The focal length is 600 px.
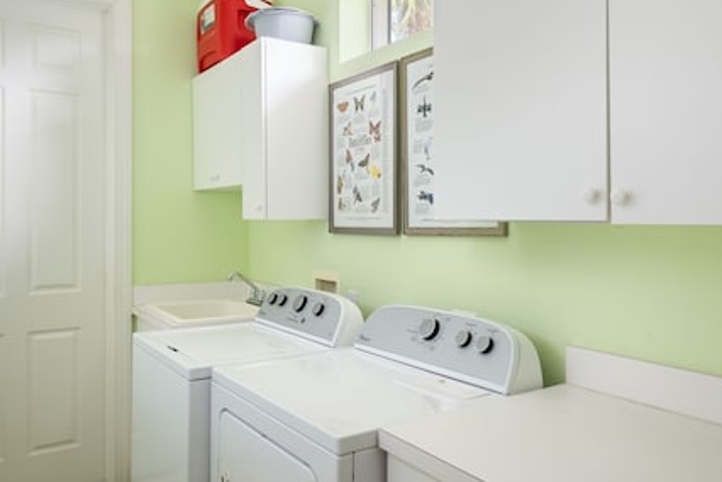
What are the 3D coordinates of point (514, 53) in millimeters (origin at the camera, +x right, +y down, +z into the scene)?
(319, -387, 1225)

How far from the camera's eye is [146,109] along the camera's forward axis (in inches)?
118

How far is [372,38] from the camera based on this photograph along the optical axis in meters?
2.46

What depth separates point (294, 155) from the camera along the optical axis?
240 cm

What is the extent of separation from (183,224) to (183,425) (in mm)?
1565

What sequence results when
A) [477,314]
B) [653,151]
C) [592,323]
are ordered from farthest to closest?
[477,314]
[592,323]
[653,151]

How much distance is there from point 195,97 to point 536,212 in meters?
2.33

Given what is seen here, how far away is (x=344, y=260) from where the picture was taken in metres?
2.43

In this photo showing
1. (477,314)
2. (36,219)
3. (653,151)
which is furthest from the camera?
(36,219)

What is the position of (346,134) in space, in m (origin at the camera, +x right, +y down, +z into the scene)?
(-0.05, -0.41, 2.32)

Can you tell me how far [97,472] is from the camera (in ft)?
9.64

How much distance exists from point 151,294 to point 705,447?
2.57 meters

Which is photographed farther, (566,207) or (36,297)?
(36,297)

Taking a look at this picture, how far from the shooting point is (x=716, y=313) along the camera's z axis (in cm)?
121

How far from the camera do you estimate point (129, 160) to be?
294 centimetres

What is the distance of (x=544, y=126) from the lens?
1164 millimetres

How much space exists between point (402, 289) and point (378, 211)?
29cm

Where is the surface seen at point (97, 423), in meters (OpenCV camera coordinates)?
(-1.26, 0.87, 2.93)

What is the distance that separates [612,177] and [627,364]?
0.55m

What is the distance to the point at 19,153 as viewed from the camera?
9.05 ft

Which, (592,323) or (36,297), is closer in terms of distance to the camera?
(592,323)

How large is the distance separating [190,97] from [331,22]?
1.01 m
